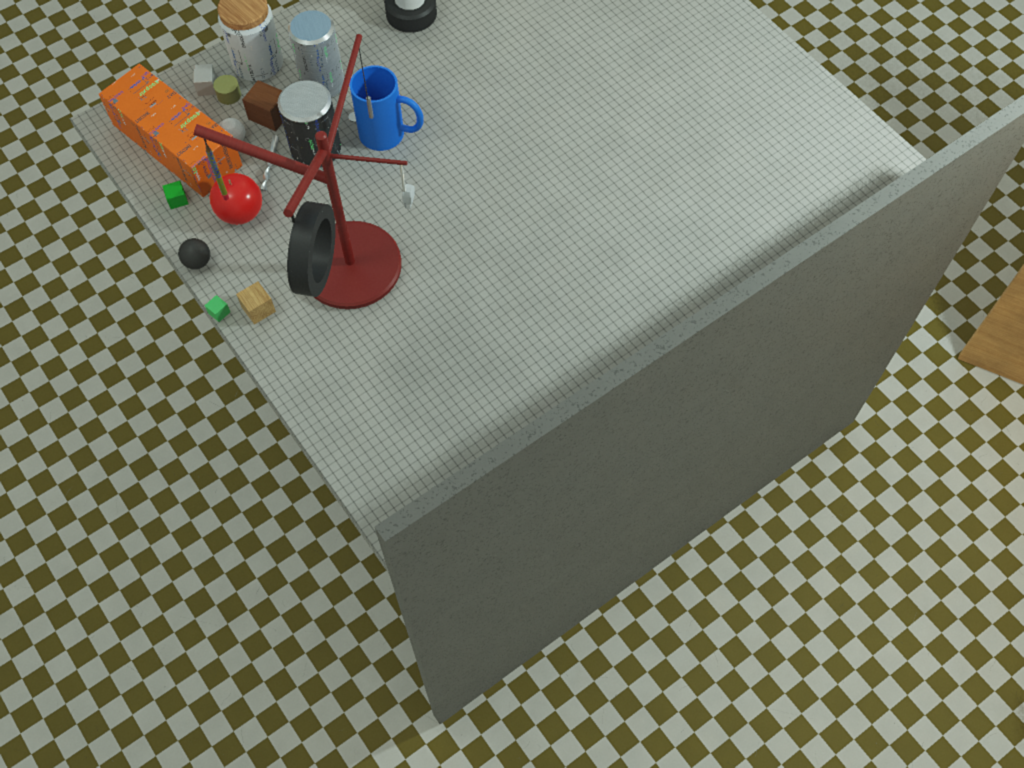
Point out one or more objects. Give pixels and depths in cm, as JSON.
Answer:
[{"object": "jar", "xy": [250, 38], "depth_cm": 166.6}, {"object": "cube", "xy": [217, 308], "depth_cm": 154.2}]

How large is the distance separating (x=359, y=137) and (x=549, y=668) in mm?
993

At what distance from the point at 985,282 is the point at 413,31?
136.5 cm

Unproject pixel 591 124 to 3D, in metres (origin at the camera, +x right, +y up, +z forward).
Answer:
(0.118, 0.385, 1.711)

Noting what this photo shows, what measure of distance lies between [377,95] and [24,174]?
1.26m

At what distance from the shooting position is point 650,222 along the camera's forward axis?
5.349 feet

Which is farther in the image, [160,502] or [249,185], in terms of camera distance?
[160,502]

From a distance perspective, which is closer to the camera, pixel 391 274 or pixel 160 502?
pixel 391 274

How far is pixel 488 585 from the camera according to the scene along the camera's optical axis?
1.54 metres

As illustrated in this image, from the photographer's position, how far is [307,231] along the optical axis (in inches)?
50.84

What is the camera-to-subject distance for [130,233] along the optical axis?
8.202 ft

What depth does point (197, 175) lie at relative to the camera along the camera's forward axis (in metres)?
1.61

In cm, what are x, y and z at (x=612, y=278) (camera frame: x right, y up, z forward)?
(13.8, 14.5, 158.8)

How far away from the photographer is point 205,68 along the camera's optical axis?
1722mm

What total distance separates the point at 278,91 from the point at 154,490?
0.91 meters

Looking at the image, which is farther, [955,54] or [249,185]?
[955,54]

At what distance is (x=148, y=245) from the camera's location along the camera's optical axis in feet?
8.15

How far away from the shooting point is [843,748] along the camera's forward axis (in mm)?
2004
